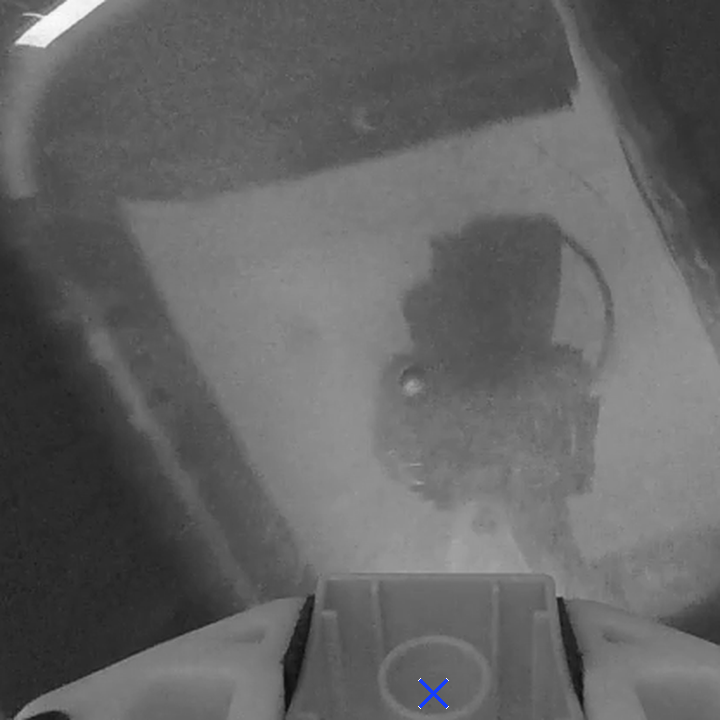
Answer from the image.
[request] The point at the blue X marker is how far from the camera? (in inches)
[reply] 3.3
